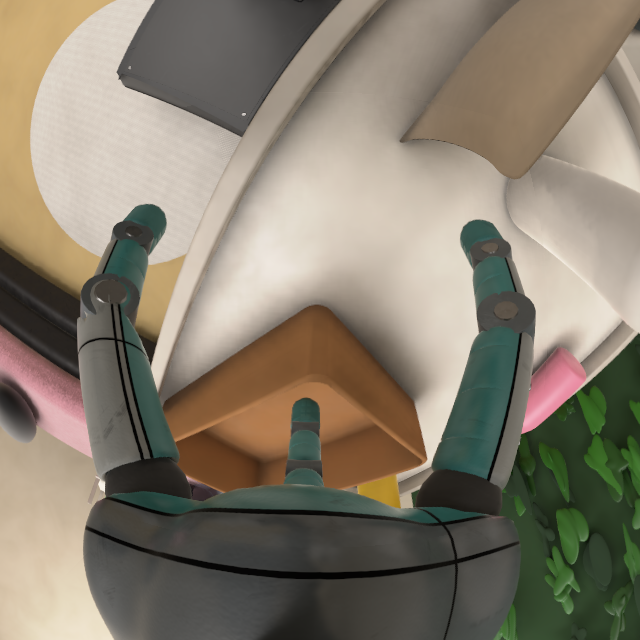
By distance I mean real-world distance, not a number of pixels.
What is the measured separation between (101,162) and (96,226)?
27.5 cm

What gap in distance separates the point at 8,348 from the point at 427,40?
4.991 feet

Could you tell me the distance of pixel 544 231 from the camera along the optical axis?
0.14 m

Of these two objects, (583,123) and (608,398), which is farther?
(608,398)

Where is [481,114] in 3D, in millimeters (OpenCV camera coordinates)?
(55, -70, 70)

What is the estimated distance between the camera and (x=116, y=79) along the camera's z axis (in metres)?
0.56

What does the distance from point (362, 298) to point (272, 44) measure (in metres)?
0.62

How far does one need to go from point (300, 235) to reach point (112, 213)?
1.10m

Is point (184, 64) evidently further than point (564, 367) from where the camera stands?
Yes

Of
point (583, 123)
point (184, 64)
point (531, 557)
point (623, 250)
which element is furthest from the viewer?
point (531, 557)

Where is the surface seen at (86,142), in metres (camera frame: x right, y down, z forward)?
(-0.870, -0.662, 0.686)

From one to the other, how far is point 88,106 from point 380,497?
140.2cm

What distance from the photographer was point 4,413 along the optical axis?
618mm

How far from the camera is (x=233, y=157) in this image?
0.462 ft

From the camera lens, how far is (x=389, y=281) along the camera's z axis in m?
0.22

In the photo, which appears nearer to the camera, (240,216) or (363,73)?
(363,73)

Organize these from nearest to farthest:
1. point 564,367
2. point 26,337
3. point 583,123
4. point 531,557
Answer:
point 583,123 → point 564,367 → point 531,557 → point 26,337

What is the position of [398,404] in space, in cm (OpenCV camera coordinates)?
(7.4, 7.9, 25.8)

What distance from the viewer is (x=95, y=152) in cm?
71.8

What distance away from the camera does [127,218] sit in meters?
0.09

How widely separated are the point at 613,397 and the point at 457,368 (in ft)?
3.44

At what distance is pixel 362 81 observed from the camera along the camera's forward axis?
133 mm

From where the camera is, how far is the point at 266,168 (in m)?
0.17
